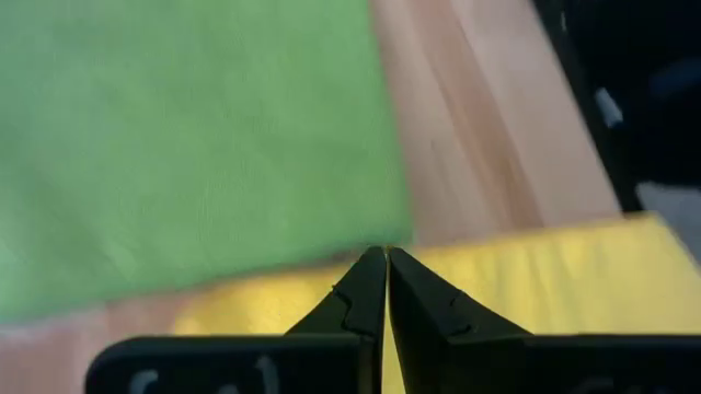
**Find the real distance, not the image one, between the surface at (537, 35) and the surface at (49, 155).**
Roughly 28.0 cm.

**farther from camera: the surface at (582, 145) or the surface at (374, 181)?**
The surface at (582, 145).

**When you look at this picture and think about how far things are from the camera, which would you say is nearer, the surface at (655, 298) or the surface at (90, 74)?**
The surface at (90, 74).

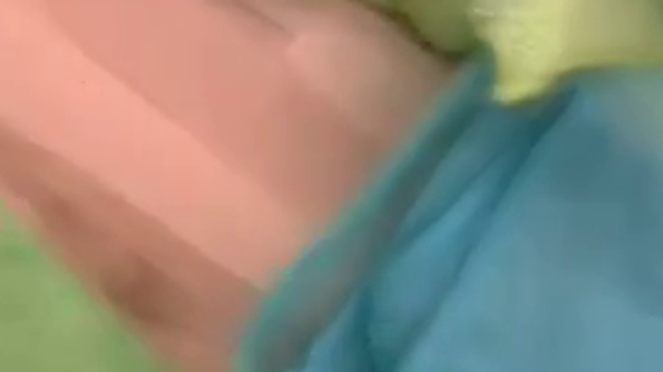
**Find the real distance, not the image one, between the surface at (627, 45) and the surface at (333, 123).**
Roughly 10.2 cm.

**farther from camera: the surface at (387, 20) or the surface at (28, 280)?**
The surface at (387, 20).

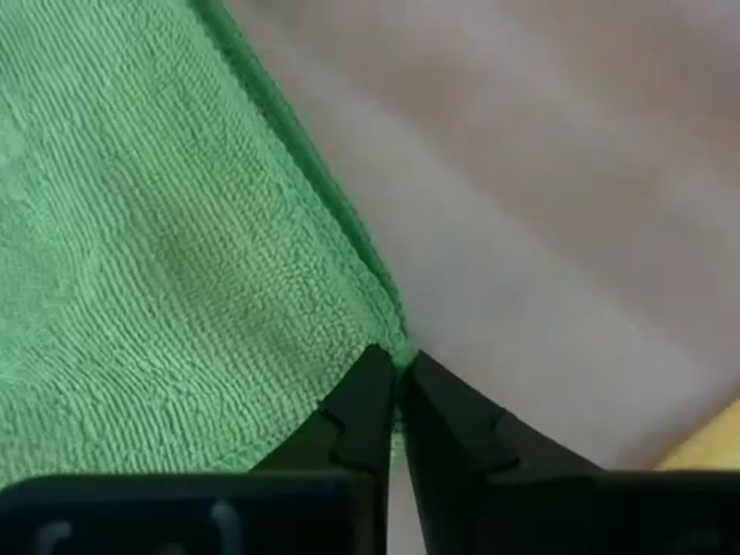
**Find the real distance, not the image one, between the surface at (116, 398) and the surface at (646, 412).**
Roughly 12.7 cm.

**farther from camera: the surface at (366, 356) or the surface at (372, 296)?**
The surface at (372, 296).

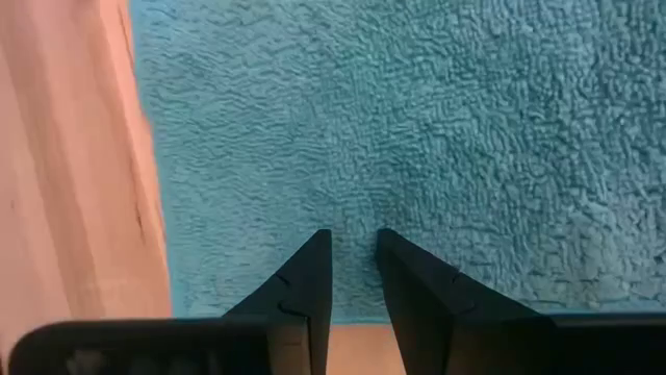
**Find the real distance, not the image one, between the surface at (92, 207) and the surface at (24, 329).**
Roughly 9.0 cm.

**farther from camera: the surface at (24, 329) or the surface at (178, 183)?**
The surface at (24, 329).

